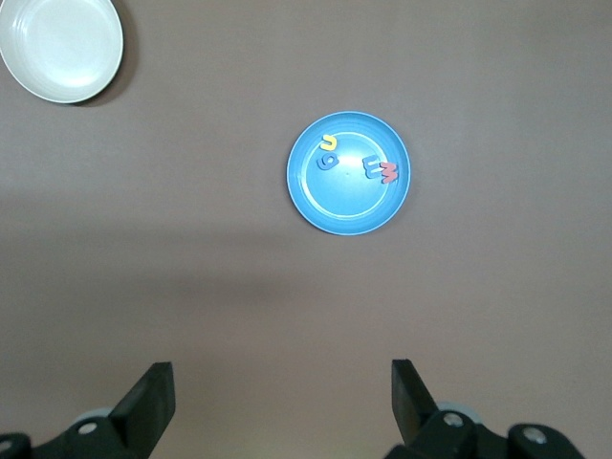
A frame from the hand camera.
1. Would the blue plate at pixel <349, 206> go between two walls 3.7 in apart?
no
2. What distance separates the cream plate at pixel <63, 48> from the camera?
23.4 in
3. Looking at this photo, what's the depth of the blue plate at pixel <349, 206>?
24.4 in
